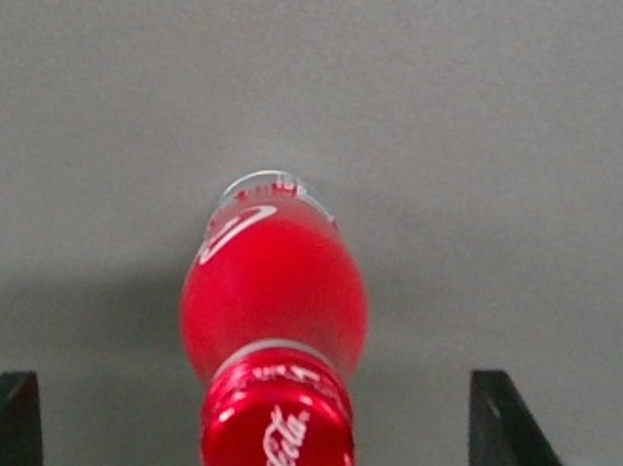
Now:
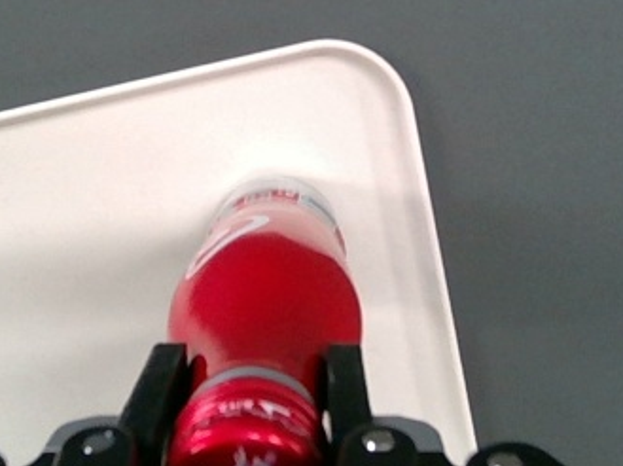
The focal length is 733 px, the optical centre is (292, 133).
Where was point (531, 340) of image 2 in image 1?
out of view
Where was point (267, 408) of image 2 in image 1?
moved
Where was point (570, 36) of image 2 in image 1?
[71, 444]
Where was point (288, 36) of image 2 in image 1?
out of view
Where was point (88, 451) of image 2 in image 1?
on the gripper
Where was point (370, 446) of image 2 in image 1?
on the gripper
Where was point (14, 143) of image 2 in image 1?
out of view
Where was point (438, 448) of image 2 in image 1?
on the gripper
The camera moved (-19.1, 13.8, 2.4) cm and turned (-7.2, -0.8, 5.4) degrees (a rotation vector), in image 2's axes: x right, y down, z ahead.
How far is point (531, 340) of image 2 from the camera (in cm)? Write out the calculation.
Match in image 1: out of view, so can't triangulate
Estimated depth ≈ 32.1 cm
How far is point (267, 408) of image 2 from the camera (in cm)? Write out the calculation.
Match in image 1: it moved, so can't triangulate
Estimated depth ≈ 11.0 cm
